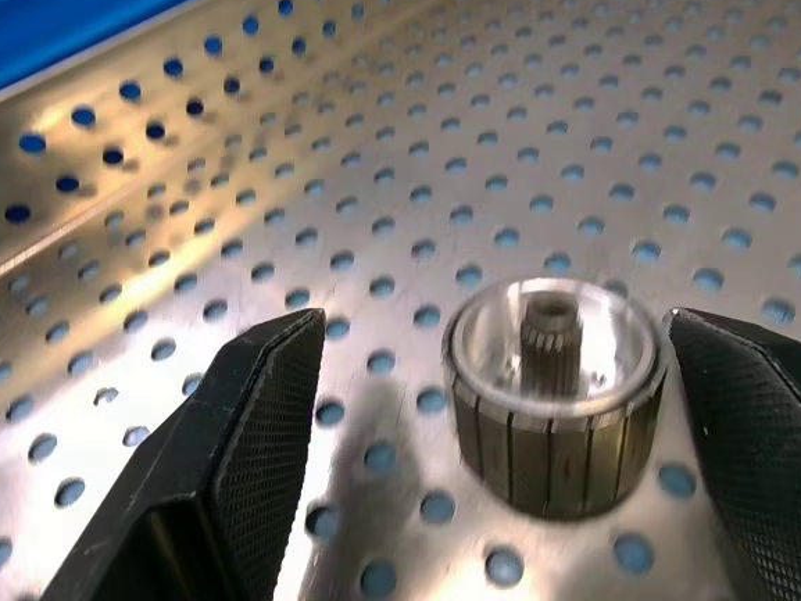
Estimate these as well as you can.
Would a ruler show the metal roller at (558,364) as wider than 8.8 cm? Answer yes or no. no
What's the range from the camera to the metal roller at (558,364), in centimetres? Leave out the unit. 9.1
